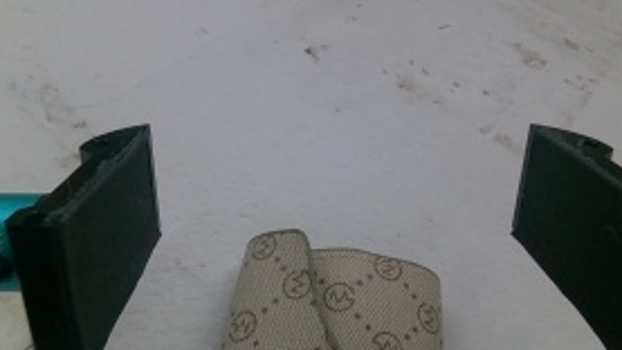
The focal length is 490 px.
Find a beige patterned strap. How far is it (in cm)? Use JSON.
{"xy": [331, 346], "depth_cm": 11.8}
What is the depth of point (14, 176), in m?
0.187
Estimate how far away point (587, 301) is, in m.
0.083
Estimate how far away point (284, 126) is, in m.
0.213
